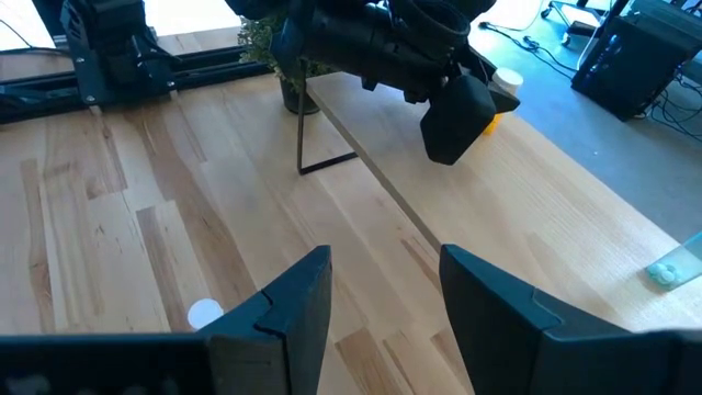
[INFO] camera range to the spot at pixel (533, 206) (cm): 31
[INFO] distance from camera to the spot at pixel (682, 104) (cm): 255
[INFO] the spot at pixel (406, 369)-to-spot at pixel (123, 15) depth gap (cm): 10
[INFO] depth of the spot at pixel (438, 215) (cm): 29
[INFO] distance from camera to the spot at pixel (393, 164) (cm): 32
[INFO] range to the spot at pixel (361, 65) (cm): 28
